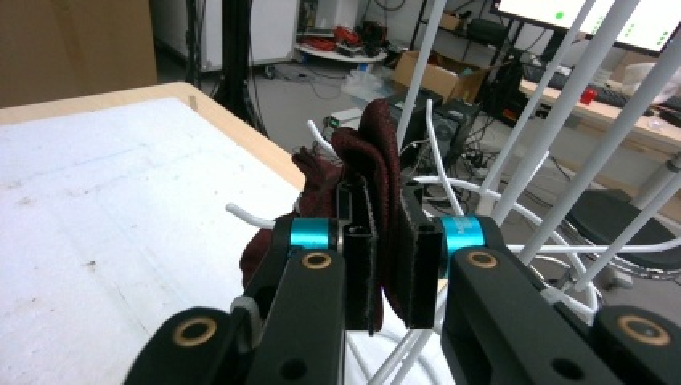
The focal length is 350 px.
From the camera, how far is the spot at pixel x=296, y=37 (centimeters)? No need to be exact. Answer: 275 centimetres
Camera distance of the dark red cloth at pixel x=378, y=161 (centimeters)? No need to be exact. Answer: 10 centimetres
Does the spot at pixel x=177, y=307 appear deeper in the image than the spot at pixel x=45, y=116? Answer: no
Give me the range from the camera to the spot at pixel x=360, y=297. I need it in centimeters. No need to be exact. Answer: 9 centimetres
Depth order question: does the spot at pixel x=124, y=249 come after the spot at pixel x=659, y=162 going away from the camera? Answer: no
Tell me the distance from the viewpoint to the spot at pixel x=596, y=89. I need it in centimeters. No need to be exact. Answer: 126 centimetres
Work out how far the dark red cloth at pixel x=378, y=161 is from the spot at pixel x=296, y=37. I need it in centimeters. No need to be exact. Answer: 293 centimetres
